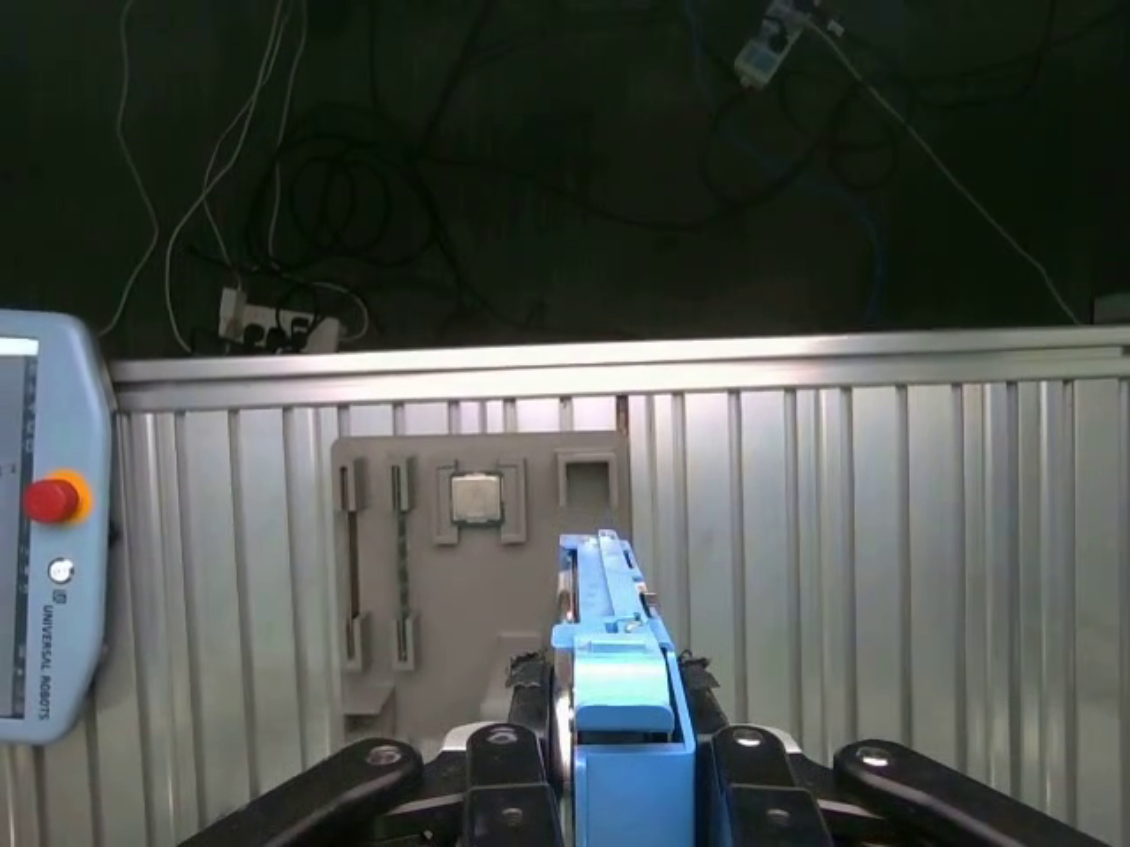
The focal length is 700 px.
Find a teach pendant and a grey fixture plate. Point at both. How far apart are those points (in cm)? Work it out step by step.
Teach pendant: pixel (45, 565), depth ~ 46.7 cm
Grey fixture plate: pixel (512, 620), depth ~ 49.5 cm
Gap across the image ~ 31.8 cm
Depth gap = 49.5 - 46.7 = 2.8 cm
Distance = sqrt(gap across the image**2 + depth gap**2) = sqrt(31.8**2 + 2.8**2) = 31.9 cm
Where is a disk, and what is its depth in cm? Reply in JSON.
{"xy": [610, 697], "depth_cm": 12.0}
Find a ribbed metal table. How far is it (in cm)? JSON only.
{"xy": [883, 565], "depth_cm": 49.8}
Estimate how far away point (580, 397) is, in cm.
49.7
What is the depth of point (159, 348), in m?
1.336
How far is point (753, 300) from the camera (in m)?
1.317
